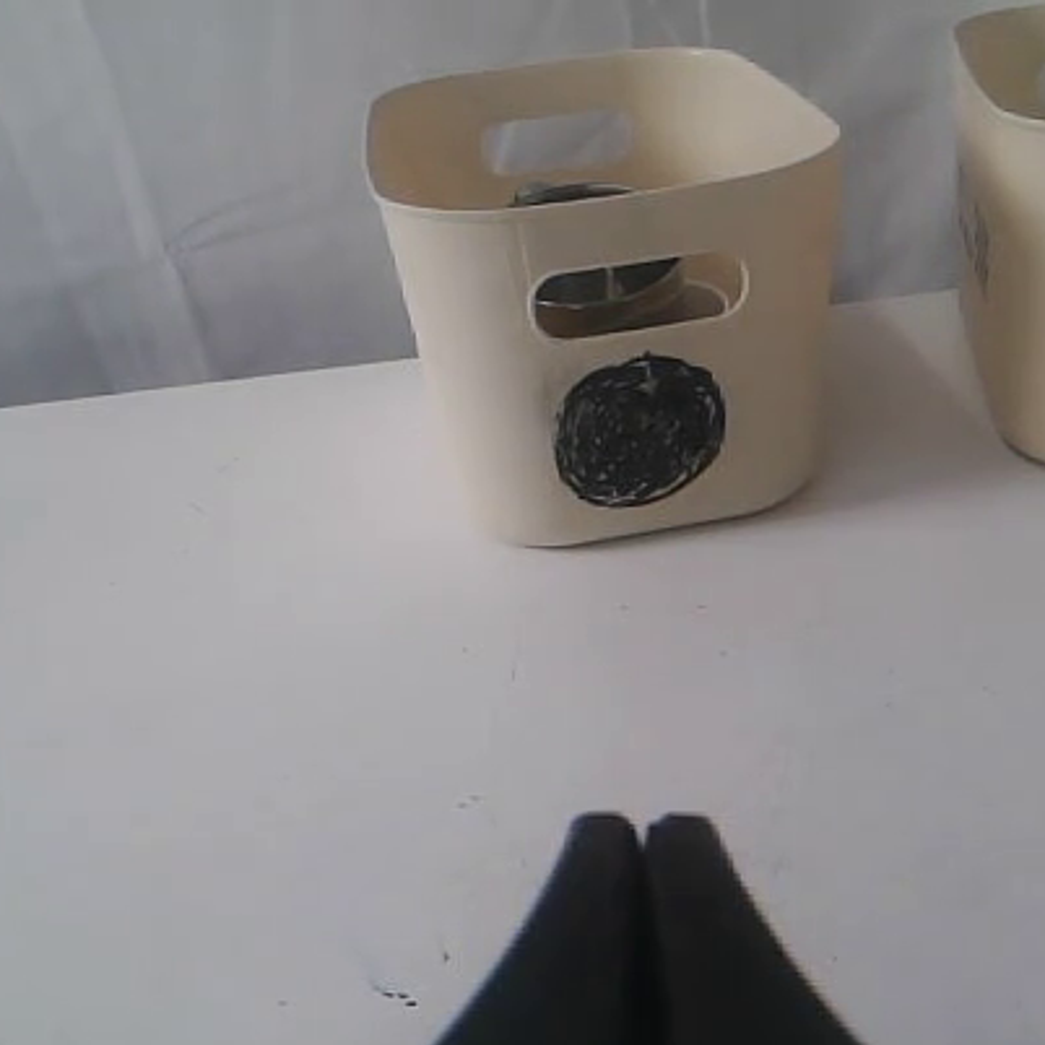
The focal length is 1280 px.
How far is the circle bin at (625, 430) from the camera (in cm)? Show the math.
Physical size ~ 15.8 cm
Edge pixels: (413, 323), (830, 266)
Size in the image = sqrt((830 - 413)**2 + (323 - 266)**2) = 421 px
Depth = focal length * physical size / size in the image = 1280 * 15.8 / 421 = 48.0 cm
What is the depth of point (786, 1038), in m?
0.08
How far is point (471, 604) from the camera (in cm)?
50.0
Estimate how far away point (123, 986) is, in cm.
34.8
